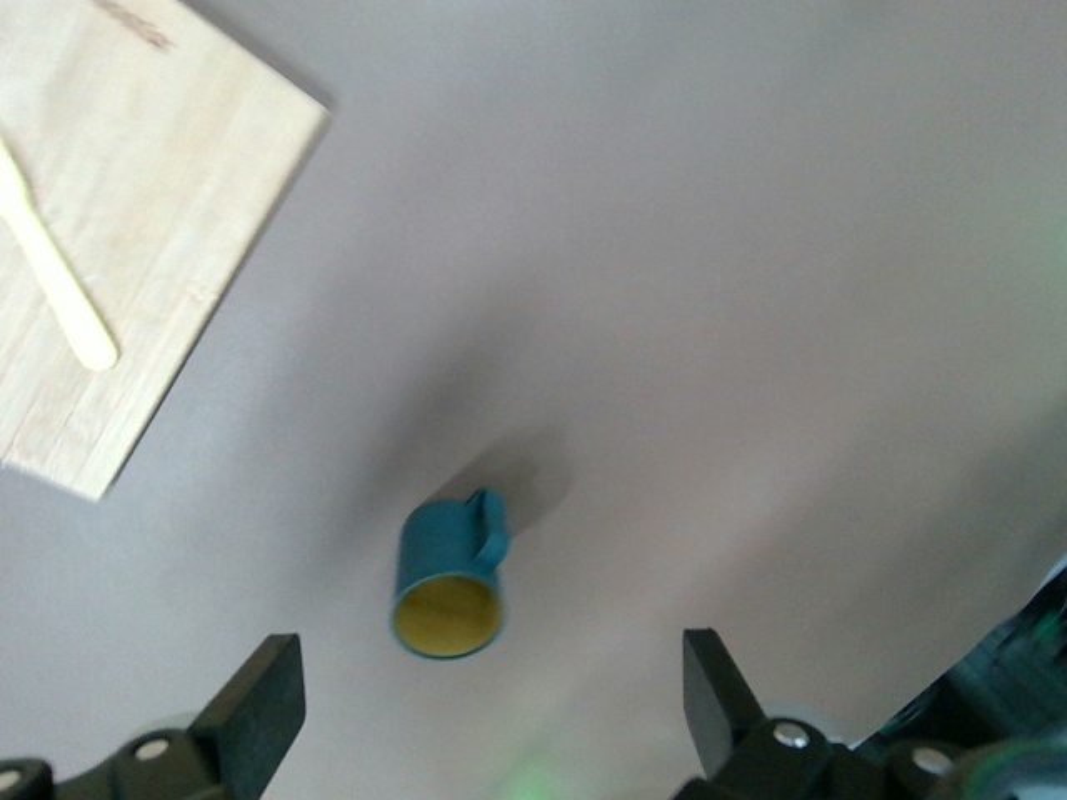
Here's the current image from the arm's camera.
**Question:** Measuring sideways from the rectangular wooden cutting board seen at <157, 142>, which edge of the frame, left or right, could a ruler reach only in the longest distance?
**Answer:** Right

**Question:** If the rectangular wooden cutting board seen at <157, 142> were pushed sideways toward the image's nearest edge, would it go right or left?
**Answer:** Left

